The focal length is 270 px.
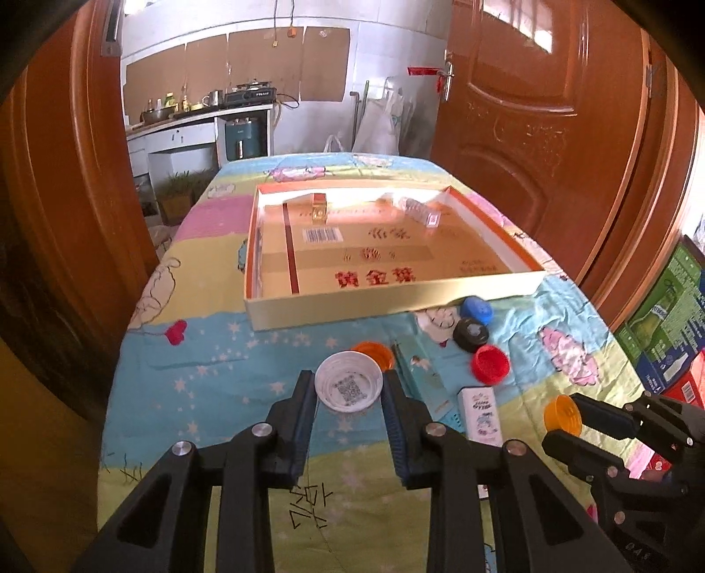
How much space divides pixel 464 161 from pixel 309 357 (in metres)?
0.965

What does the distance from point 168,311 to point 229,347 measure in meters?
0.078

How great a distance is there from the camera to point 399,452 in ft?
0.251

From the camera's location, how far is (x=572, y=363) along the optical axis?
0.193m

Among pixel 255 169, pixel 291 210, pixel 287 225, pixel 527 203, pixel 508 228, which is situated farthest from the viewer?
pixel 527 203

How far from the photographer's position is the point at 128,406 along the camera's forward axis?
0.134 m

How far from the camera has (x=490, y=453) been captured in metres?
0.068

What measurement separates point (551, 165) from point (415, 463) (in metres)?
0.764

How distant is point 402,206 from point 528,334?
240 mm

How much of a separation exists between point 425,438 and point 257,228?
0.891 ft

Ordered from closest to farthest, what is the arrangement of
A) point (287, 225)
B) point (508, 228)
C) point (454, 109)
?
point (287, 225), point (508, 228), point (454, 109)

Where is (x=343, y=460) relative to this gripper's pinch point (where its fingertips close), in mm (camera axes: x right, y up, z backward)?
(-3, -53, -8)

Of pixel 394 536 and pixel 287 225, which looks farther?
pixel 287 225

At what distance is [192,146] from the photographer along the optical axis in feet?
4.552

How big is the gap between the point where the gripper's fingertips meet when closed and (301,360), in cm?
6.2

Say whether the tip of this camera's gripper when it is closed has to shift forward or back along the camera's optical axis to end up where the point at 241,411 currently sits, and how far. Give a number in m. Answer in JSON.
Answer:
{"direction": "forward", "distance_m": 0.021}

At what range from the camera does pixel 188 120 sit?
1069 mm

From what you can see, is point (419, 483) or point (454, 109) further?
point (454, 109)

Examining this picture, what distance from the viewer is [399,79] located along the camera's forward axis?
1.494 metres

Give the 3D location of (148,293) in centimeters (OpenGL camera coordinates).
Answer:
(-19.5, 1.4, -20.8)

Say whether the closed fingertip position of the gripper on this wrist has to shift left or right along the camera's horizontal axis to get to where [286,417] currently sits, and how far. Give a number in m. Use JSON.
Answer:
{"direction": "left", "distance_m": 0.022}

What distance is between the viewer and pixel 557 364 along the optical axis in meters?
0.191

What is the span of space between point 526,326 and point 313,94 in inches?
83.53

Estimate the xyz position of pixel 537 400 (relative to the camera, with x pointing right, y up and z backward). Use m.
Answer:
(0.148, -0.073, -0.167)

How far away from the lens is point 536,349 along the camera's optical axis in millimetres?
203

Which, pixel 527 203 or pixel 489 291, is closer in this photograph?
pixel 489 291

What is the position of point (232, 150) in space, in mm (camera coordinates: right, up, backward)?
(-748, 1005, -1395)
